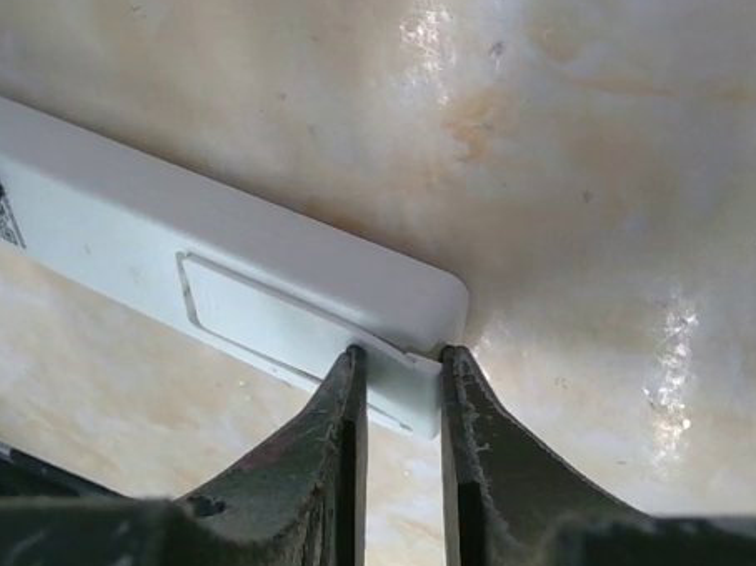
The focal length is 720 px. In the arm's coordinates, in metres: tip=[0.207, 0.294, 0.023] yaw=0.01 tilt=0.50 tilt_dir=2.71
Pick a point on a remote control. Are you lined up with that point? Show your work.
Remote control: pixel (170, 240)
Going straight down, the gripper lands at: (407, 360)
Error right in the picture: about -0.054 m
Error up in the picture: about 0.018 m
Picture right, in the arm's axes = (cos(yaw), sin(yaw)) = (cos(0.01), sin(0.01)) = (1.000, 0.010)
Picture up, in the arm's axes = (-sin(yaw), cos(yaw)) = (-0.010, 1.000)
Move = error right * picture right + error up * picture up = -0.054 * (1.000, 0.010) + 0.018 * (-0.010, 1.000) = (-0.054, 0.017) m
New position = tip + move = (0.207, 0.294) + (-0.054, 0.017) = (0.153, 0.311) m
Distance to move = sqrt((-0.054)^2 + 0.017^2) = 0.057 m
Lined up (within 0.02 m)? 0.057 >= 0.02, so no
